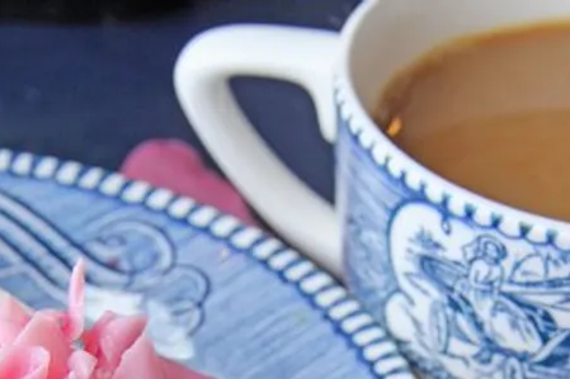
From the image, estimate how long the cup handle really is. (in centimetres) Leave out the unit. Answer: 4.2
At what distance from the camera does the cup handle appear, in centimetres? Leave out the unit. Answer: 41.5
